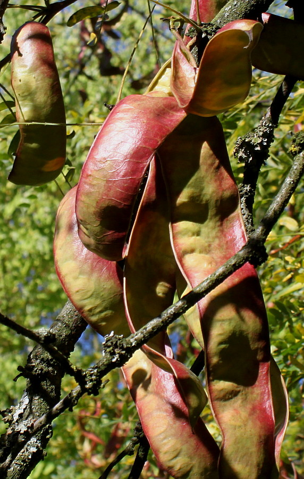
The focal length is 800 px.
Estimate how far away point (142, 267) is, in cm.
42.4
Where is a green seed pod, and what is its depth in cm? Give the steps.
Position in the image: (37, 106)
Endpoints: (32, 22), (40, 183)
Apparent span = √((40 - 32)² + (183 - 22)²) = 161 px
Real span ≈ 9.1 cm
Depth = focal length · real span / apparent span = 800 · 9.1 / 161 = 45.2 cm
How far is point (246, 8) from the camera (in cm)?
44.6
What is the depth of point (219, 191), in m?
0.412
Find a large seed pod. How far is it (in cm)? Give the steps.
Position in the image: (120, 170)
Endpoints: (89, 248), (149, 98)
Apparent span = √((149 - 89)² + (248 - 98)²) = 162 px
Real span ≈ 7.9 cm
Depth = focal length · real span / apparent span = 800 · 7.9 / 162 = 39.0 cm
